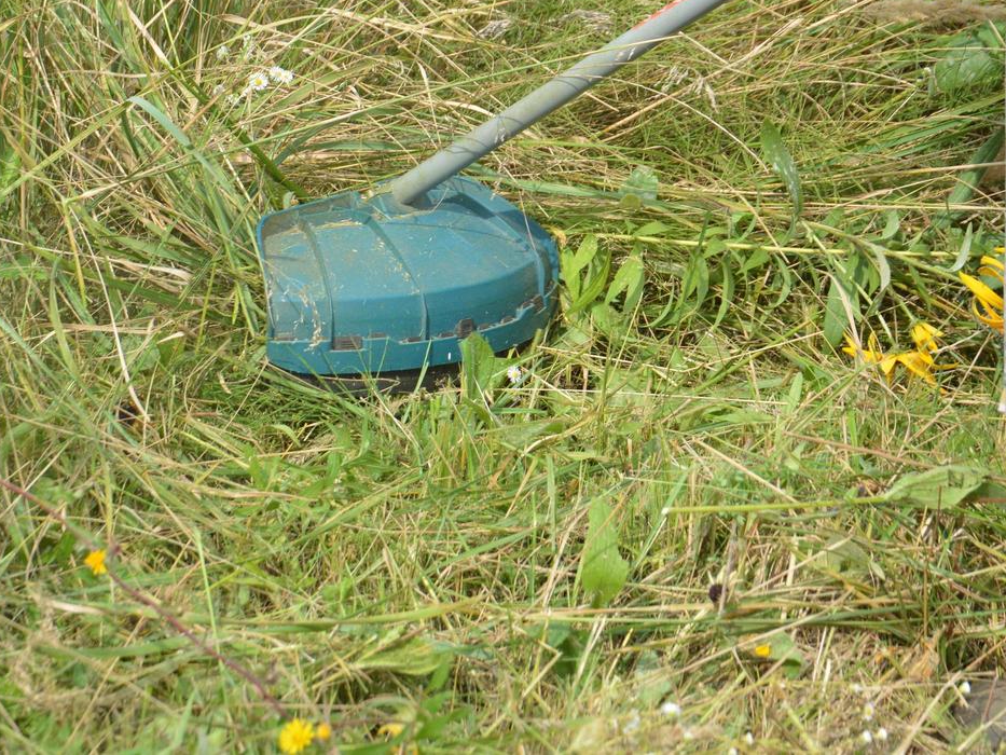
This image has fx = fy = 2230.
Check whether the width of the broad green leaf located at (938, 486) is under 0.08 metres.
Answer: Yes
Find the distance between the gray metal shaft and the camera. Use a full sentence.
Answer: The estimated depth of the gray metal shaft from the camera is 1.92 metres.
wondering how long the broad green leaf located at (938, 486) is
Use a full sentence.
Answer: The estimated length of the broad green leaf located at (938, 486) is 0.08 metres.
